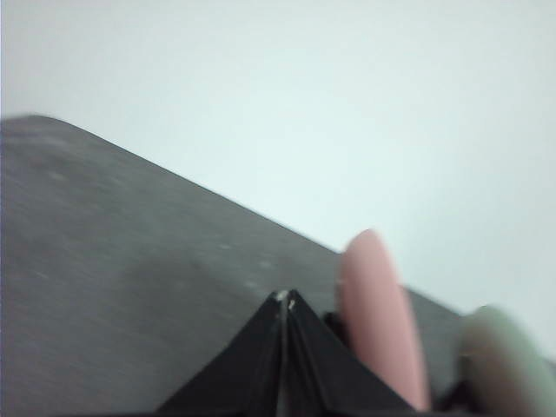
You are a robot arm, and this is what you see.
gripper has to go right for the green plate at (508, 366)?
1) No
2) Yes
2
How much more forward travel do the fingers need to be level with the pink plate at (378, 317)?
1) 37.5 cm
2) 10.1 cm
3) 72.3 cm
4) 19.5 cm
2
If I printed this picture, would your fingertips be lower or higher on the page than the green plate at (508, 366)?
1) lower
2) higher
2
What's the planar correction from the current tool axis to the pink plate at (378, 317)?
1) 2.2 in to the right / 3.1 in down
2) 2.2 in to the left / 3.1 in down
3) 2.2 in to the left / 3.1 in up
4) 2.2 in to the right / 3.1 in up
1
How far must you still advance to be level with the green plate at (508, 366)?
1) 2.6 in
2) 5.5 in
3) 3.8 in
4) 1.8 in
2
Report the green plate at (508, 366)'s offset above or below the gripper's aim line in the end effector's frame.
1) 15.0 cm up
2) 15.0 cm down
2
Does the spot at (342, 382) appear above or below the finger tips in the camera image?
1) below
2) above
1
